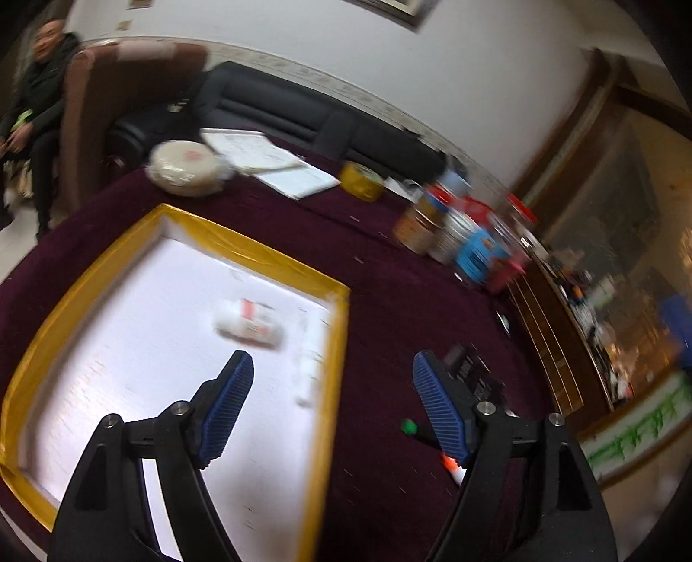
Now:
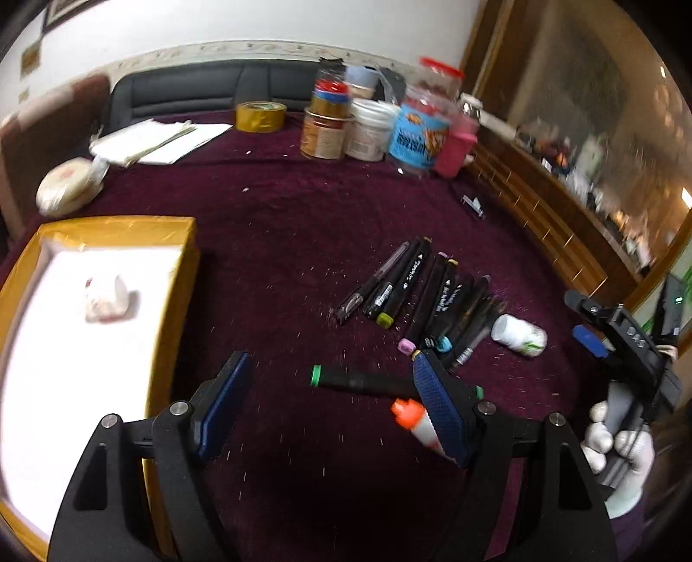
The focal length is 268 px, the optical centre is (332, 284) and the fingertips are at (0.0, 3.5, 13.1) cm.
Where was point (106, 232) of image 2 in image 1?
[248, 253]
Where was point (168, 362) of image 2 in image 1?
[332, 418]
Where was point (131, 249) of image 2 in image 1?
[271, 282]
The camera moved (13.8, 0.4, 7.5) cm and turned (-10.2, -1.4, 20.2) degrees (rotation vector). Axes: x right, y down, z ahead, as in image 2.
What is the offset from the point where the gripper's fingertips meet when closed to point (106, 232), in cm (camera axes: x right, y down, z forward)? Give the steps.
Same point in image 1: (248, 253)
Lens distortion: too large to triangulate
Depth by eye ≈ 19.8 cm
Right of the camera ≈ -23.3 cm
Down from the camera ≈ -5.4 cm
Offset = (right, down, depth) - fingertips = (-23.3, -5.4, 19.8) - (0.0, 3.5, 13.1) = (-23.3, -8.9, 6.7) cm
Would closing now pinch that exact spot? no
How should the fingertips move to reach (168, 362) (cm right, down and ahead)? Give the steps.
Same point in image 1: (332, 418)
Lens distortion: too large to triangulate
Depth by eye ≈ 15.1 cm
Right of the camera ≈ -11.1 cm
Down from the camera ≈ 5.3 cm
Offset = (right, down, depth) - fingertips = (-11.1, 5.3, 15.1) - (0.0, 3.5, 13.1) = (-11.1, 1.8, 2.0) cm
Would closing now pinch that exact spot? no
